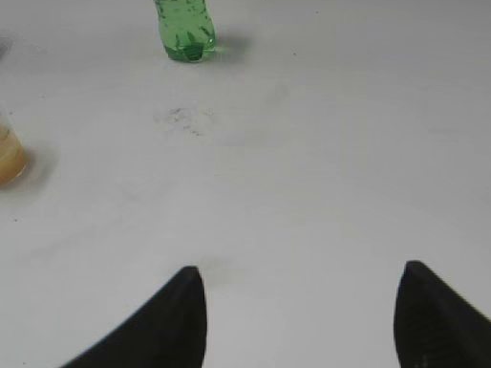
Question: How far do I need to slide sideways to line up with the cup? No need to be exact. Say it as you would aloud.
Answer: left: twenty-six centimetres

Question: Is the gripper going to be short of the cup even after moving 20 centimetres in the direction it points? Return a boolean.
Answer: true

